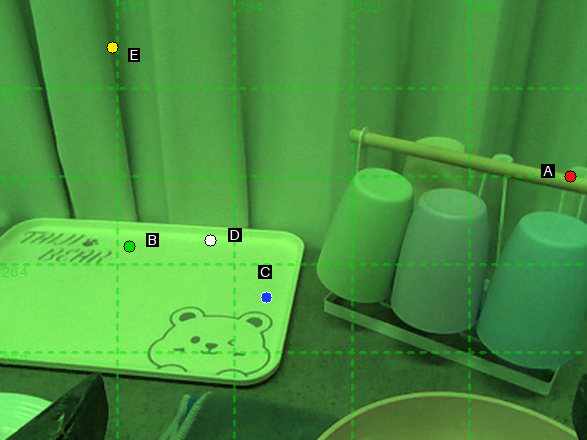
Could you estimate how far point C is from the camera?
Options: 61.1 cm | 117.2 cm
61.1 cm
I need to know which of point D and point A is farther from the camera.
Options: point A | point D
point D
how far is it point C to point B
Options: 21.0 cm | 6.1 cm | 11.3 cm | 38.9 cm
21.0 cm
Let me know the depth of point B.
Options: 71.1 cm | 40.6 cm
71.1 cm
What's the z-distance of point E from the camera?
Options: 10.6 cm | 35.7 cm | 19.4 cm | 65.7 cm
65.7 cm
